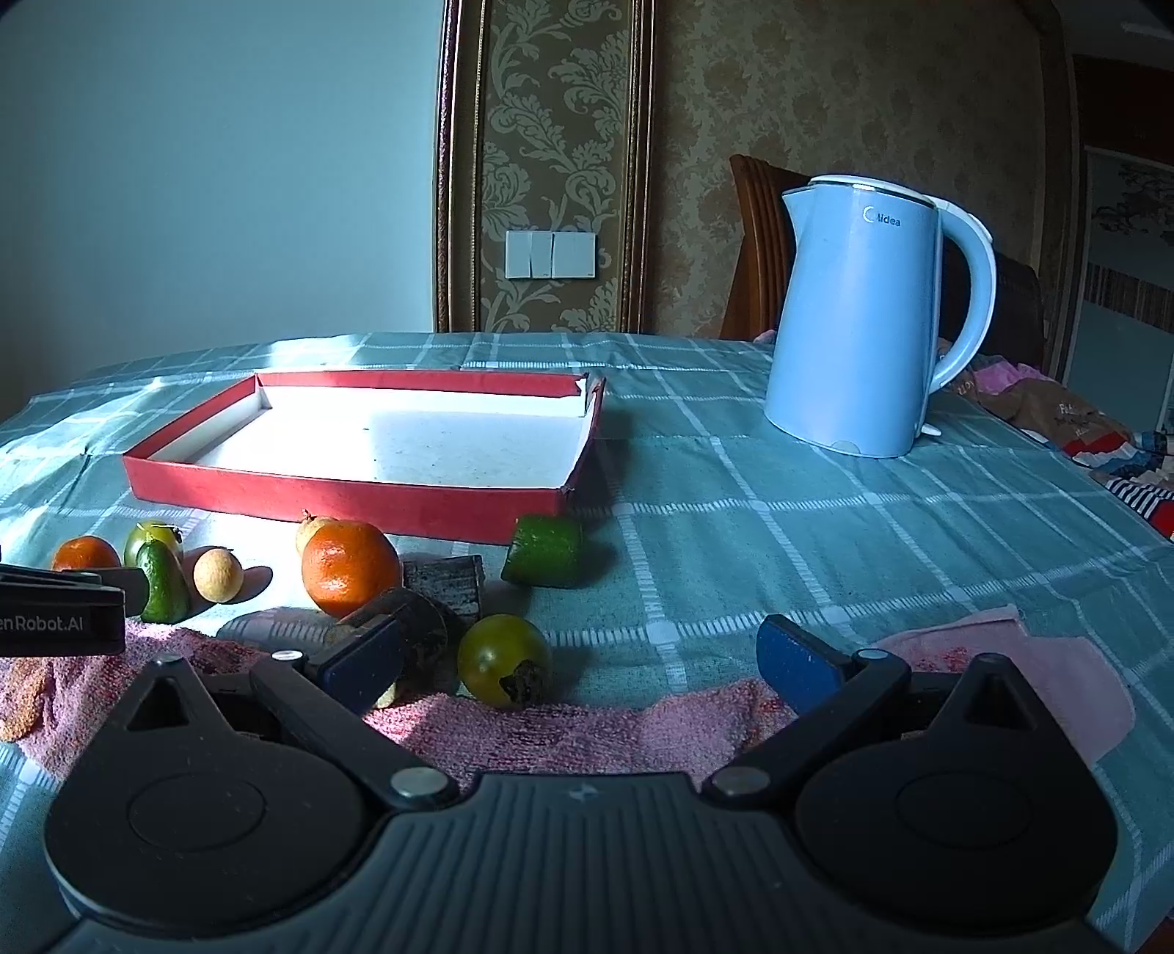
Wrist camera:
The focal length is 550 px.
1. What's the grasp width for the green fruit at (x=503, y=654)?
1.3 in
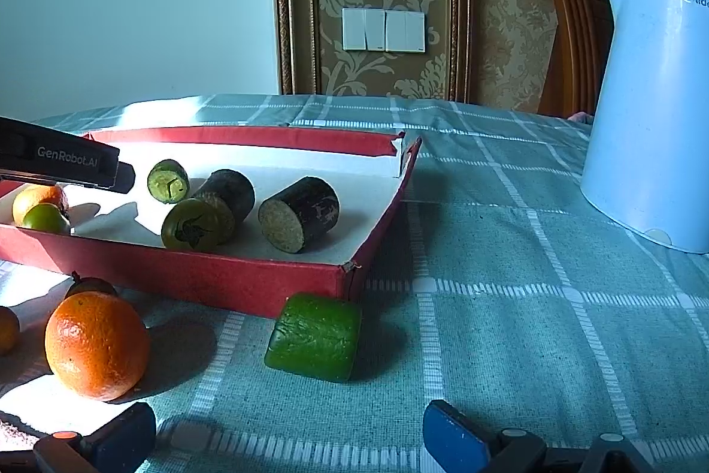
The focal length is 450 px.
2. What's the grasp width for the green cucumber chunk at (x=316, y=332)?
1.2 in
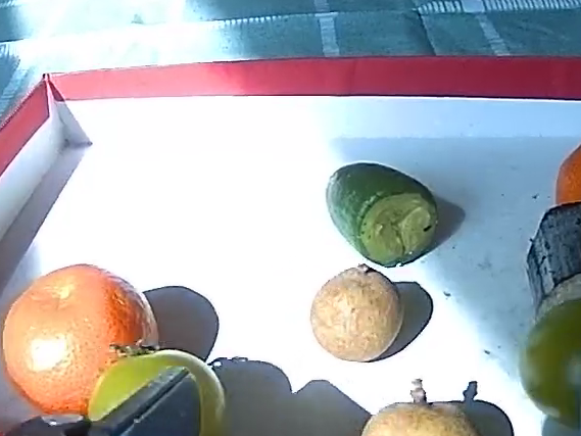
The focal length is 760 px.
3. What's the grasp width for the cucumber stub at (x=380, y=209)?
1.5 in
